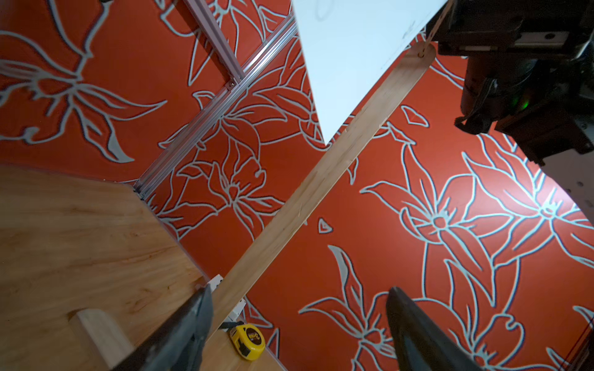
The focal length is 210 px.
Viewed through the wrist-mounted camera, the yellow tape measure at (x=246, y=336) is displaced vertically from the gripper's boresight by 310 mm down.
To bring the tool in line with the yellow tape measure at (x=246, y=336), nudge it left.
